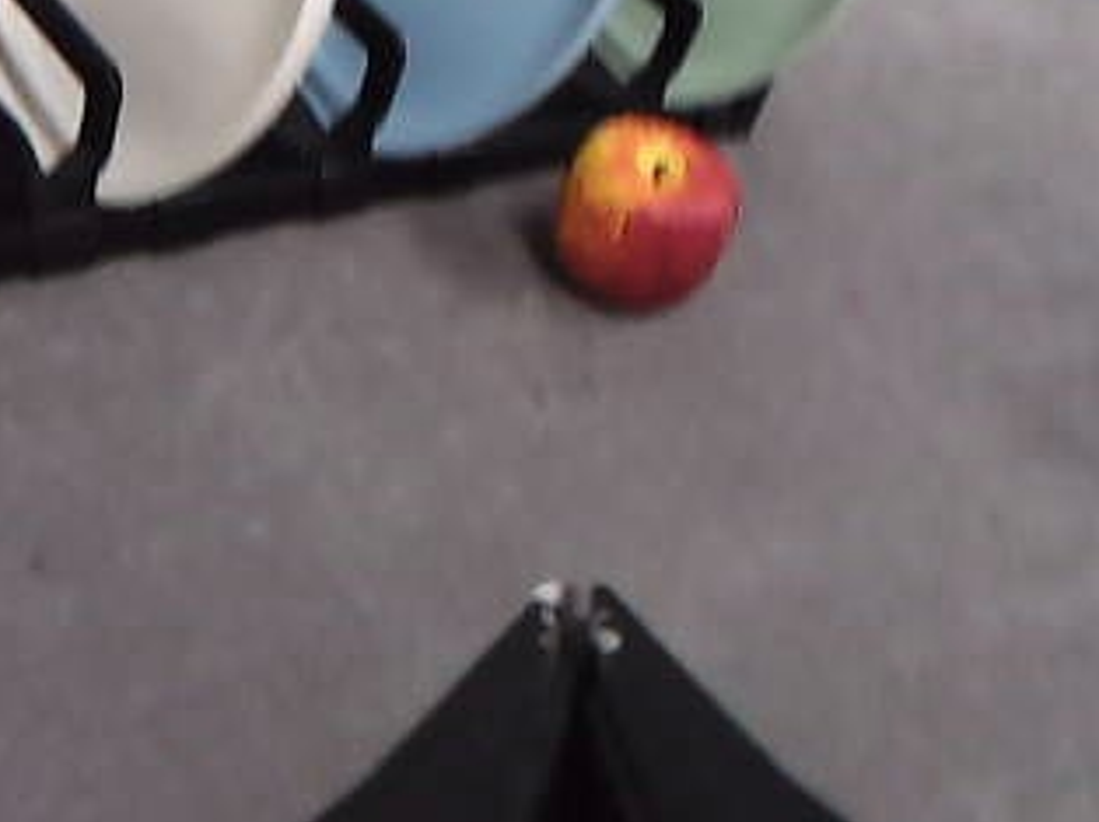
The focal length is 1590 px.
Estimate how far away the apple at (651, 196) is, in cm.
63.4
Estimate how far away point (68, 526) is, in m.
0.476
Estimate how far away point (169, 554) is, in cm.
47.9
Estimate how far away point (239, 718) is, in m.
0.444
